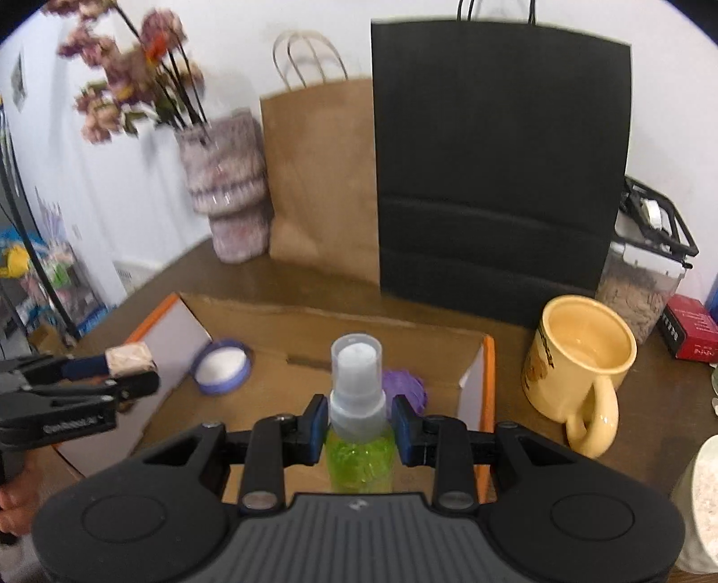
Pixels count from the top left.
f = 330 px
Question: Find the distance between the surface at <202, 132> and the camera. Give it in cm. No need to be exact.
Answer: 37 centimetres

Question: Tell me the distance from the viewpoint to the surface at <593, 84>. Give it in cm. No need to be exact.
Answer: 17 centimetres

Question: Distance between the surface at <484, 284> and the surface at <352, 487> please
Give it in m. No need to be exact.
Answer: 0.28 metres

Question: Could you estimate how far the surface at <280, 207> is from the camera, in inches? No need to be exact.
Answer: 19 inches

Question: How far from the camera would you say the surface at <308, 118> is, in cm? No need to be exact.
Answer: 36 centimetres

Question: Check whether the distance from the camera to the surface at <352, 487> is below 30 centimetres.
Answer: Yes

